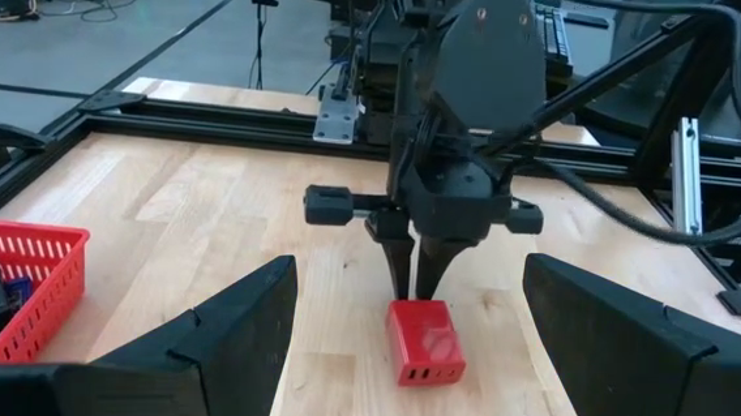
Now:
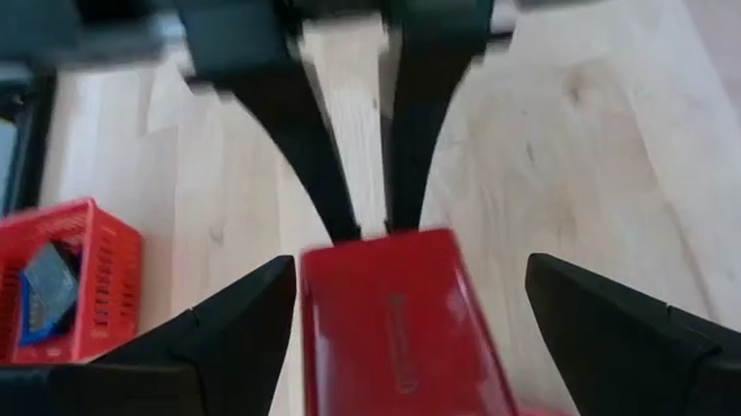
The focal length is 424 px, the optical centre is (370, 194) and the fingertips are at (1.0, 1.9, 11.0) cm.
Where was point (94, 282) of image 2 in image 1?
[34, 309]
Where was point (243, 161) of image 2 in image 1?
[218, 270]
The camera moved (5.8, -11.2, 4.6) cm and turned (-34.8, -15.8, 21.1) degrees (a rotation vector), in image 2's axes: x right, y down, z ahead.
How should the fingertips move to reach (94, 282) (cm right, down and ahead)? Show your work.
In image 1: (34, 309)
Lens distortion: small
Without the rotation = (34, 309) rotated by (34.8, 15.8, -21.1) degrees = (209, 127)
Parallax in y = 127 - 282 = -155 px
Pixels from centre = 127 - 194 = -67 px
Depth = (focal length * move down - pixels from centre * move ahead) / parallax = (424 * (-11.2) - (-67) * 4.6) / (-155) = (-4748.8 - (-308.2)) / (-155) = -4440.6 / (-155) = 28.6 cm
Right of the camera ~ -18.8 cm
Down from the camera ~ 6.0 cm
Offset = (right, down, depth) - fingertips = (-18.8, 6.0, 28.6) - (1.0, 1.9, 11.0) = (-19.8, 4.1, 17.6) cm
Between the fingers? no
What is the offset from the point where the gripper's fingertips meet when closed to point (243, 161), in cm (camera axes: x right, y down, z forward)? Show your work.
In image 1: (218, 270)
Lens distortion: small
Without the rotation = (218, 270) rotated by (34.8, 15.8, -21.1) degrees = (326, 37)
Parallax in y = 37 - 161 = -124 px
Pixels from centre = 37 - 194 = -157 px
Depth = (focal length * move down - pixels from centre * move ahead) / parallax = (424 * (-11.2) - (-157) * 4.6) / (-124) = (-4748.8 - (-722.2)) / (-124) = -4026.6 / (-124) = 32.5 cm
Right of the camera = (x - centre x) * depth / focal length = (243 - 370) * 32.5 / 424 = -9.7 cm
Down from the camera = (y - centre y) * depth / focal length = (161 - 194) * 32.5 / 424 = -2.5 cm
Offset = (right, down, depth) - fingertips = (-9.7, -2.5, 32.5) - (1.0, 1.9, 11.0) = (-10.7, -4.4, 21.5) cm
Between the fingers? no
